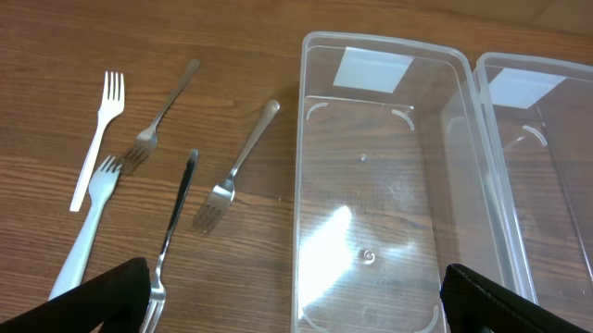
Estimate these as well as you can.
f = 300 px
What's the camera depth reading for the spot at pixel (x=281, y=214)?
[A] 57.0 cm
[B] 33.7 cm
[B] 33.7 cm

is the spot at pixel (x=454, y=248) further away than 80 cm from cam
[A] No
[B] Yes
[A] No

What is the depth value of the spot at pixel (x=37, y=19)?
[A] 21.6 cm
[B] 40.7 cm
[B] 40.7 cm

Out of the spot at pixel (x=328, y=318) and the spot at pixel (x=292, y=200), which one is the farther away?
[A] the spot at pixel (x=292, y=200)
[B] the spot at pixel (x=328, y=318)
[A] the spot at pixel (x=292, y=200)

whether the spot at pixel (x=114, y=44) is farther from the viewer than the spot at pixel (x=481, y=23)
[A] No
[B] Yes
[A] No

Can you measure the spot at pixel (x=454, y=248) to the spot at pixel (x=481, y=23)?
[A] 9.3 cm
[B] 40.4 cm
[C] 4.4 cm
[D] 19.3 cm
[B] 40.4 cm

